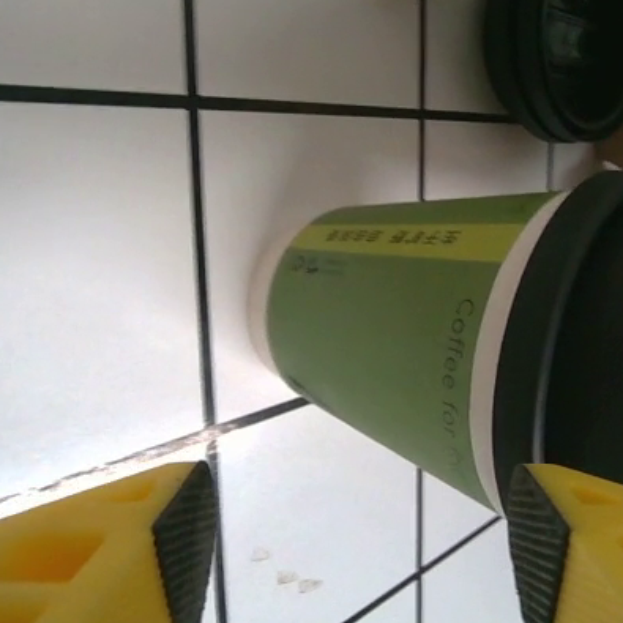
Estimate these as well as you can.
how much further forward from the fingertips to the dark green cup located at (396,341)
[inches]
2.0 inches

